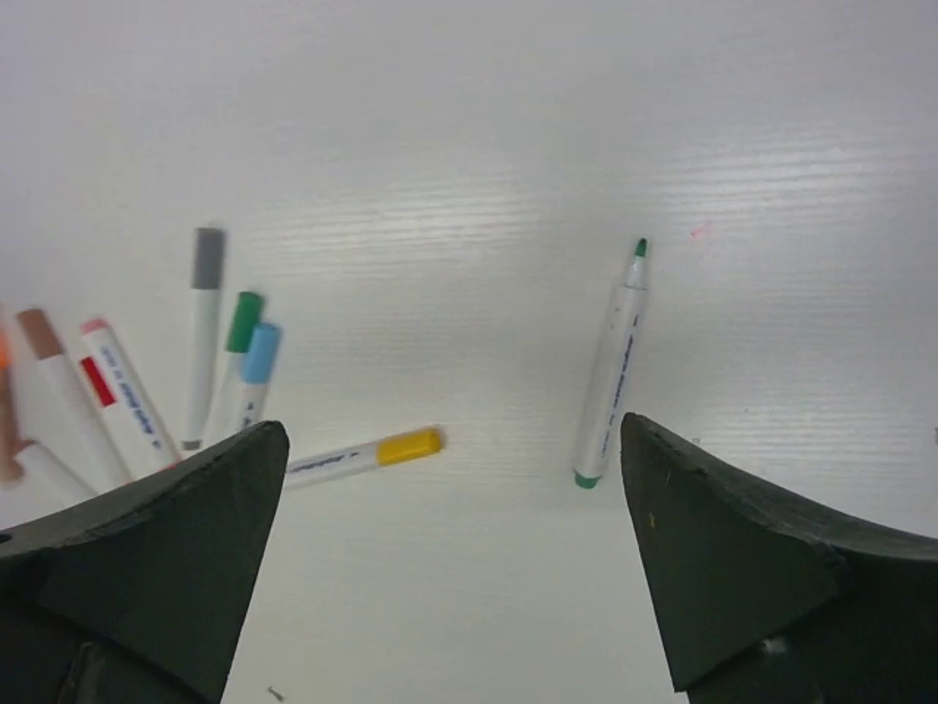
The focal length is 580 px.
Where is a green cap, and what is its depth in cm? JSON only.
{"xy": [249, 308], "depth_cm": 29.4}
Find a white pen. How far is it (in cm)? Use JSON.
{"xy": [604, 407], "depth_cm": 25.9}
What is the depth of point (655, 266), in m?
0.247
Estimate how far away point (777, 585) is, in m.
0.072
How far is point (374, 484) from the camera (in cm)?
30.4
